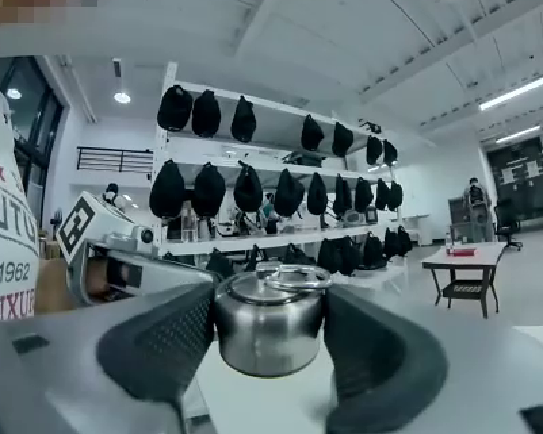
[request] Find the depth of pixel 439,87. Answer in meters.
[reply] 2.20
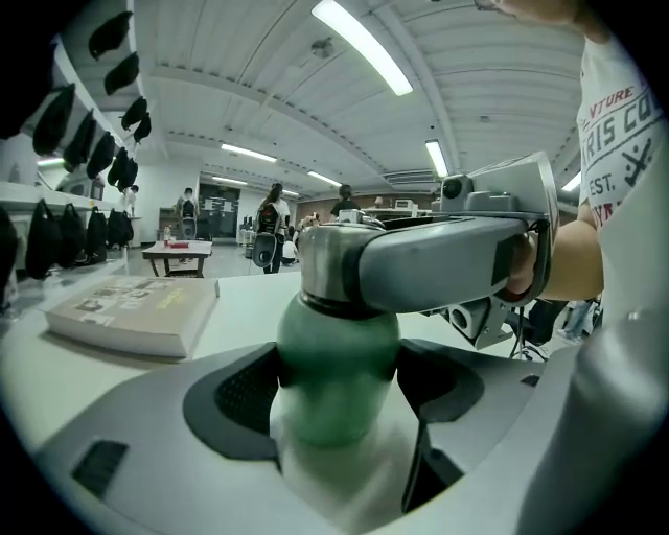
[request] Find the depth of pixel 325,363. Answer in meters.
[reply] 0.08
